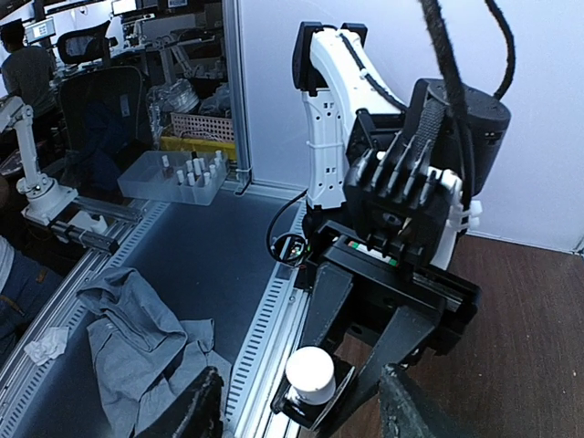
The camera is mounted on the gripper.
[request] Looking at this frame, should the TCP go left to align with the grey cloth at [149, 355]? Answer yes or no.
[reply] yes
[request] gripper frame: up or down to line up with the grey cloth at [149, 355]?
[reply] down
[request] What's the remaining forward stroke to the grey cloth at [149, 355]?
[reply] about 23.4 centimeters
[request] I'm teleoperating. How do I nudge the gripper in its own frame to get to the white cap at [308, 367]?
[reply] 0.2 centimeters to the right, 0.7 centimeters up and 0.1 centimeters forward
